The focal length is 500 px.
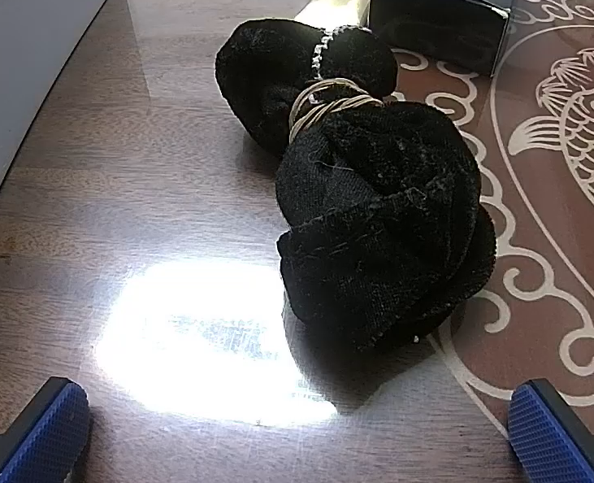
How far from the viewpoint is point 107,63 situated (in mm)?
203

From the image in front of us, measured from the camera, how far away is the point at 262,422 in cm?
11.5

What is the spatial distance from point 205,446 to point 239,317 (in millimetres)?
36

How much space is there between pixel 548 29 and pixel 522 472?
0.736ft

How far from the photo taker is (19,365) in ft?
0.398

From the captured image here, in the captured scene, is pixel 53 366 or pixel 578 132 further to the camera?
pixel 578 132

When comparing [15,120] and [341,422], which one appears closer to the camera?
[341,422]

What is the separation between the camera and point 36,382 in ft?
0.389

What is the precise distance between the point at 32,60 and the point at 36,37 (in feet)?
0.035

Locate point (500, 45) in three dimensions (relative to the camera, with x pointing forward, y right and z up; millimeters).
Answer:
(180, 82, 79)

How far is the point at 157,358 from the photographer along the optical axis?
12.4 cm

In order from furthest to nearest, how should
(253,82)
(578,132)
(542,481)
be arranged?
(578,132) > (253,82) > (542,481)

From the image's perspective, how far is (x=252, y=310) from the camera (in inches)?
5.23

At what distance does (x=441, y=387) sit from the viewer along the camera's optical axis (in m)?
0.119

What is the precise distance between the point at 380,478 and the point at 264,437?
0.029 metres

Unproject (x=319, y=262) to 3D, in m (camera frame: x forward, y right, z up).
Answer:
(0.104, 0.005, -0.004)

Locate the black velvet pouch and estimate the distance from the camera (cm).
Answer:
(380, 206), 10.3 cm

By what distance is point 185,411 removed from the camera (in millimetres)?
116
